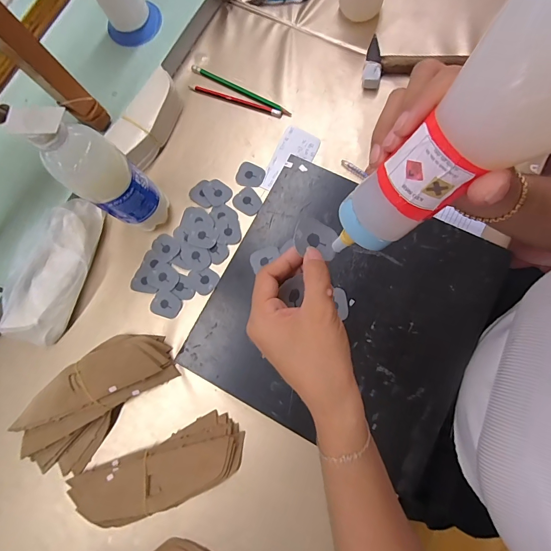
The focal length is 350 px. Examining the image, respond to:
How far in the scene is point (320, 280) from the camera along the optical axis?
0.821 feet

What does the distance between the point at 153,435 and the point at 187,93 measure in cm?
47.0

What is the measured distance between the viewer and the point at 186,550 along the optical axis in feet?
1.342

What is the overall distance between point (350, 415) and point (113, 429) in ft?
1.112

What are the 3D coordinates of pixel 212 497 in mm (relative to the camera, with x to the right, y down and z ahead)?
(-70, 249, 408)

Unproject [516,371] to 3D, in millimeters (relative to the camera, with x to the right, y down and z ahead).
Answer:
(177, 70, 249)

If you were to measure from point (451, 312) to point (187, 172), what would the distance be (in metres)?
0.390

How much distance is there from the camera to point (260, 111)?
1.645ft

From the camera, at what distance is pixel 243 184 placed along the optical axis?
48.7 cm

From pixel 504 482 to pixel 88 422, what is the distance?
419 mm

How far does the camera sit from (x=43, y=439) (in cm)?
42.8

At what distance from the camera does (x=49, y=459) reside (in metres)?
0.440

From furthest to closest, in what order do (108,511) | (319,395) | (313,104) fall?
(313,104)
(108,511)
(319,395)

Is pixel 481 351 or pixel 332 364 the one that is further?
pixel 481 351

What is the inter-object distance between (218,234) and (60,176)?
0.610 feet

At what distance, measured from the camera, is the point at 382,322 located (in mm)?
407

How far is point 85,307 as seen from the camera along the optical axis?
48.0 centimetres

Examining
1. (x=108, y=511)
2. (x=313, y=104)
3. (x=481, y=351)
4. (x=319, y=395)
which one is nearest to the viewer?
(x=319, y=395)

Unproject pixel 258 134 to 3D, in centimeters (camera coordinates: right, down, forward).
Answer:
(-2.3, -20.3, 49.7)

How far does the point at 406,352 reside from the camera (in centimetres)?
39.8

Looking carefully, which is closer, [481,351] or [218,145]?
[481,351]

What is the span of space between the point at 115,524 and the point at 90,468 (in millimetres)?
68
